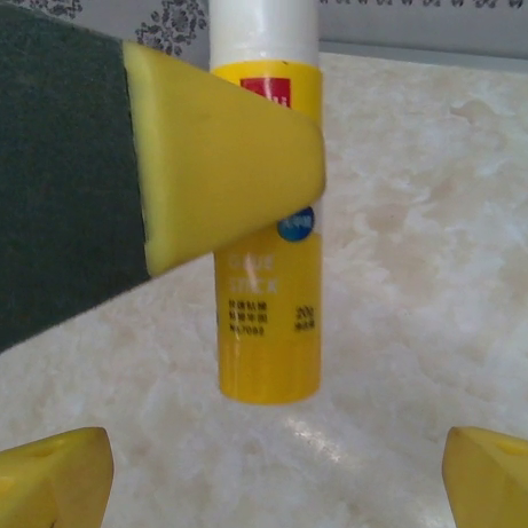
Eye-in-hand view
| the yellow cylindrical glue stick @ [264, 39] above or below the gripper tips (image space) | above |
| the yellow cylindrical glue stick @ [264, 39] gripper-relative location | left by 0cm; up by 8cm; forward by 3cm |
